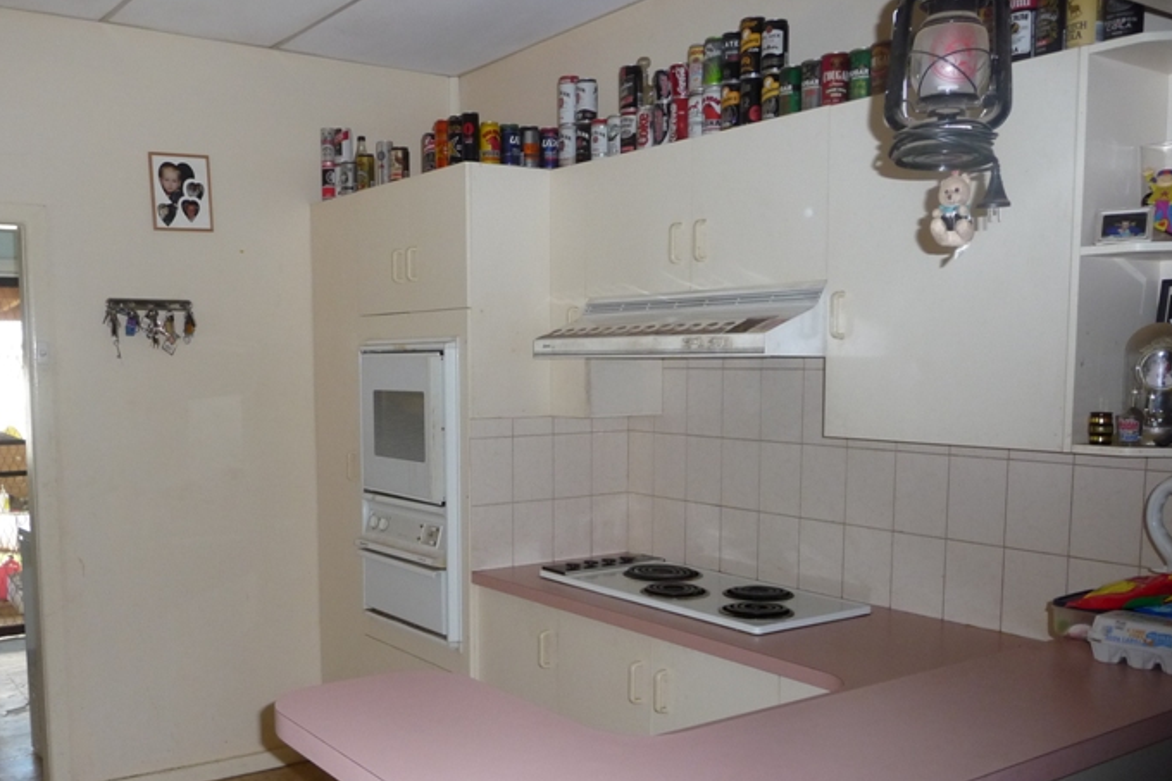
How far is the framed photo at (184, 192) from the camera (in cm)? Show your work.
Opposite edges: (180, 154), (180, 230)
Real span: about 26.2 cm
Span in the image = 230 - 154 = 76 px
Focal length: about 1110 px
Distance = focal length * real span / span in the image = 1110 * 26.2 / 76 = 382.7 cm
